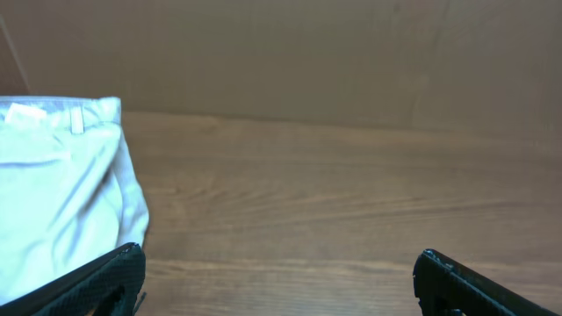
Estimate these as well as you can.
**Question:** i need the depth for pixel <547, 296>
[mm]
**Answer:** 311 millimeters

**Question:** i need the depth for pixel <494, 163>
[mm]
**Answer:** 569 millimeters

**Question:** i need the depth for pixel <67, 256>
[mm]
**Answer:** 221 millimeters

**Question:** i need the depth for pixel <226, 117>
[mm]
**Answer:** 622 millimeters

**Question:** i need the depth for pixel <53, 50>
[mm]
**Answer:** 539 millimeters

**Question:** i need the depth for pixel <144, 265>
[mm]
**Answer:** 97 millimeters

